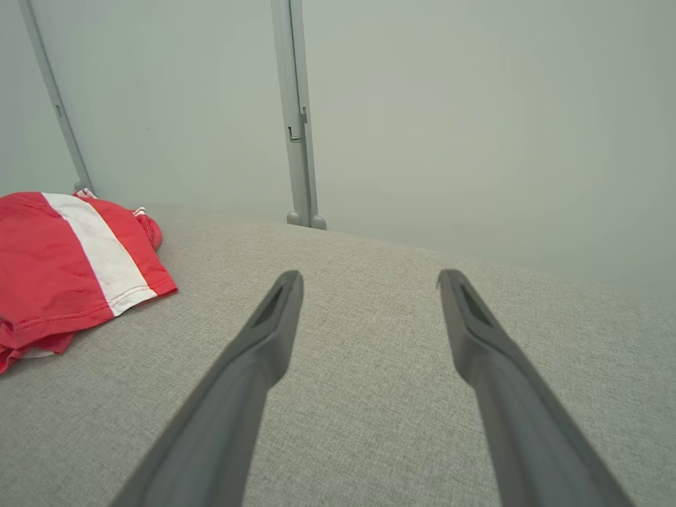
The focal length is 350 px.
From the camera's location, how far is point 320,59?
66.3 centimetres

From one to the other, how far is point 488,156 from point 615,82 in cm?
20.1

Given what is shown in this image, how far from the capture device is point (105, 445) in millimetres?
213

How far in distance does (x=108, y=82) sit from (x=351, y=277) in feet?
3.228

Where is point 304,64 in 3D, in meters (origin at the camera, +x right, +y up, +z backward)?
(-0.065, 0.372, -0.684)

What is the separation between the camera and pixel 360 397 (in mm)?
222

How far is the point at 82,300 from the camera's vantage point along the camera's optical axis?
11.80 inches

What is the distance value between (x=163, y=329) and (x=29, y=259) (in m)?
0.151

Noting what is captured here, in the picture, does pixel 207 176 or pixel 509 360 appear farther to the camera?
pixel 207 176

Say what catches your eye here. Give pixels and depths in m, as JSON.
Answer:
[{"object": "garment", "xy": [43, 264], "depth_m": 0.318}]

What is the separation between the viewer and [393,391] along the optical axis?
22.5 centimetres

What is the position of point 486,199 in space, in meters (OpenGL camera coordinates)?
(0.274, 0.099, -0.622)

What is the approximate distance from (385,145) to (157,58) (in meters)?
0.597

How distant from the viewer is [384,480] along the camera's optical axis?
0.179m

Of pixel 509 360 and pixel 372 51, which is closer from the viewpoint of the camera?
pixel 509 360

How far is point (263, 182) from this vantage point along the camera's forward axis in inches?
33.58

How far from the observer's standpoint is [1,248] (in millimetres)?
335
